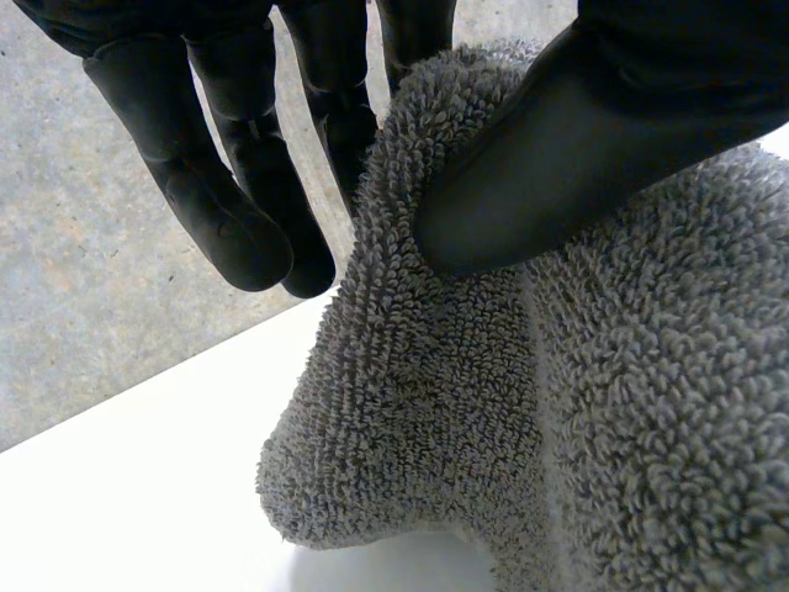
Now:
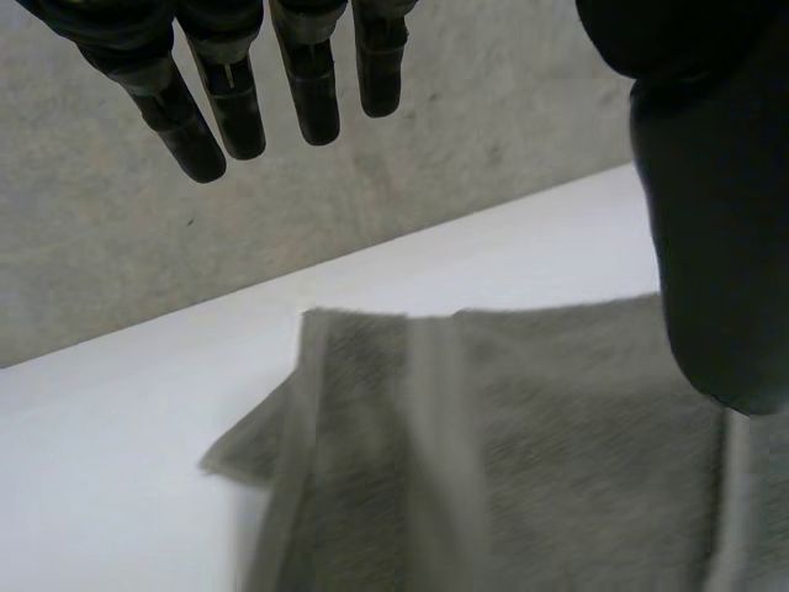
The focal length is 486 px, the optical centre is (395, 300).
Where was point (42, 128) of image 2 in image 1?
[10, 204]
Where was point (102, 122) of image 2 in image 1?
[71, 190]
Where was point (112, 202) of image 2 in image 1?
[89, 268]
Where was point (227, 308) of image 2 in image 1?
[220, 357]
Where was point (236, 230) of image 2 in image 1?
[217, 278]
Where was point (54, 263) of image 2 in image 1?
[34, 338]
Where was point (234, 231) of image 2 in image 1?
[216, 280]
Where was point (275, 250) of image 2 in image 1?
[260, 294]
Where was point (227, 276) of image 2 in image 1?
[214, 327]
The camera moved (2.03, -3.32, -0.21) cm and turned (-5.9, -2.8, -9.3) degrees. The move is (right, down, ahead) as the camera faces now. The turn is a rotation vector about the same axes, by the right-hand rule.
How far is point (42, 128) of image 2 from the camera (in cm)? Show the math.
Match in image 1: (10, 204)
Lens distortion: small
Corrected for the turn = (10, 204) rotated by (5.9, 2.8, 9.3) degrees = (60, 96)
Disparity in y = 96 - 128 = -32 px
Pixels from centre = 96 - 300 = -204 px
Depth = (focal length · move down - pixels from centre · move ahead) / disparity = (486 · (-3.32) - (-204) · (-0.21)) / (-32) = (-1613.52 - 42.84) / (-32) = -1656.36 / (-32) = 51.8 cm
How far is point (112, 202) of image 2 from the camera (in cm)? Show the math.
Match in image 1: (89, 268)
Lens distortion: small
Corrected for the turn = (89, 268) rotated by (5.9, 2.8, 9.3) degrees = (129, 172)
Disparity in y = 172 - 202 = -30 px
Pixels from centre = 172 - 300 = -128 px
Depth = (focal length · move down - pixels from centre · move ahead) / disparity = (486 · (-3.32) - (-128) · (-0.21)) / (-30) = (-1613.52 - 26.88) / (-30) = -1640.4 / (-30) = 54.7 cm
